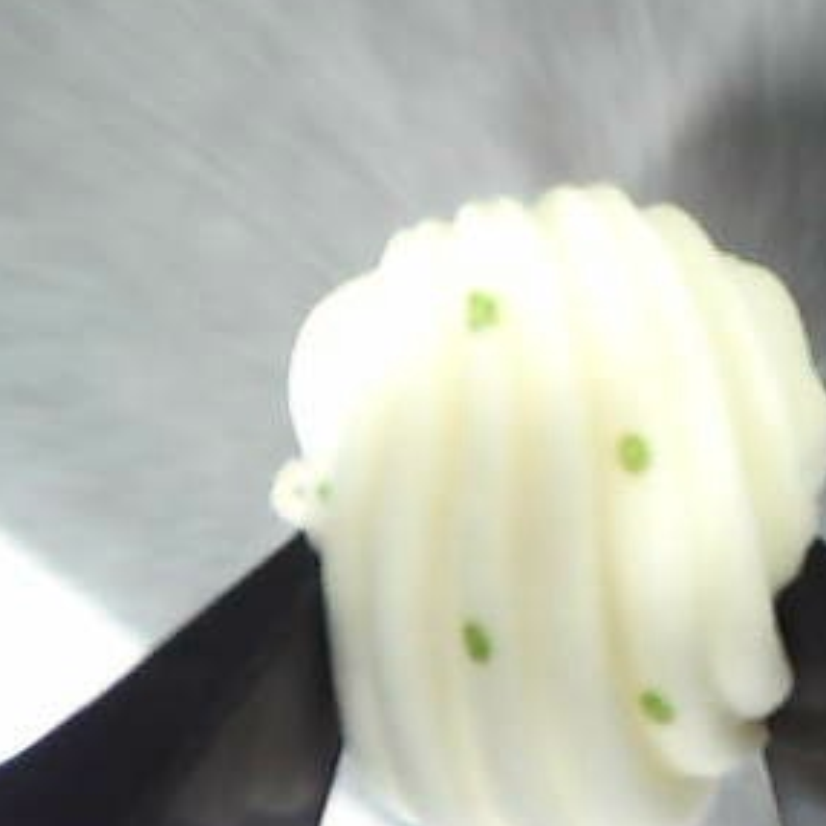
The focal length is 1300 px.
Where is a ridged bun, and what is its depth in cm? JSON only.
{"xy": [550, 515], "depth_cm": 9.8}
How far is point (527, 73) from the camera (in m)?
0.186
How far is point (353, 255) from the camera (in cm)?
19.4
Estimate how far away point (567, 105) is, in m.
0.186
